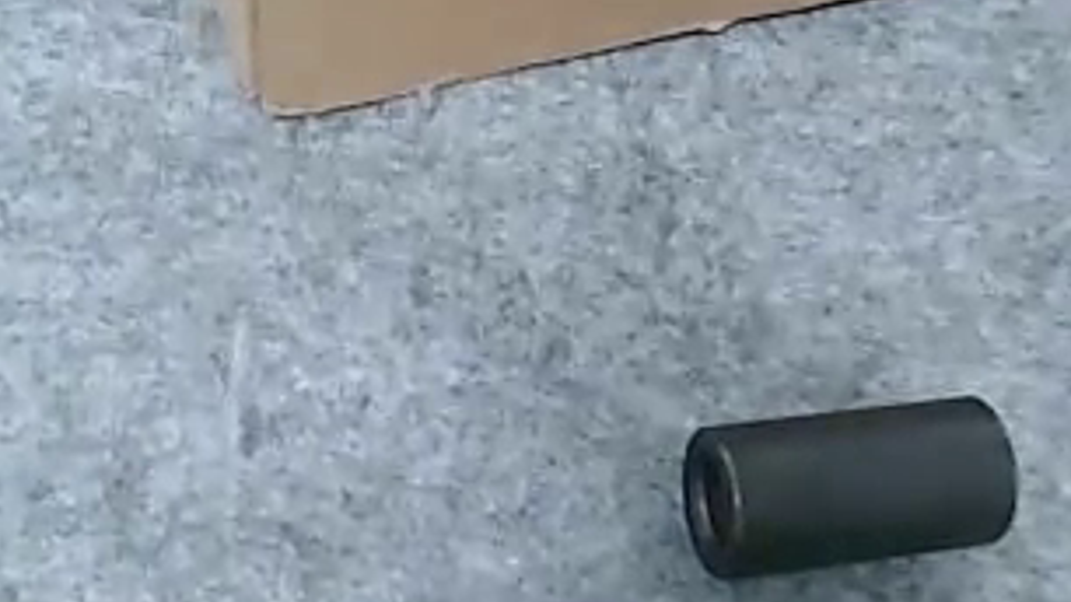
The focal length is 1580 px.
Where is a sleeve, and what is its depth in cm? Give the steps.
Pixel: (848, 484)
Edges: (688, 507), (1017, 466)
Span in pixels = √((1017 - 688)² + (507 - 466)²) = 332 px
Real span ≈ 3.7 cm
Distance = focal length · real span / span in pixels = 1580 · 3.7 / 332 = 17.6 cm
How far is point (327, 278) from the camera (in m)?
0.20
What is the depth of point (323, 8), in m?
0.20
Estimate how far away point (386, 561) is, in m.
0.19
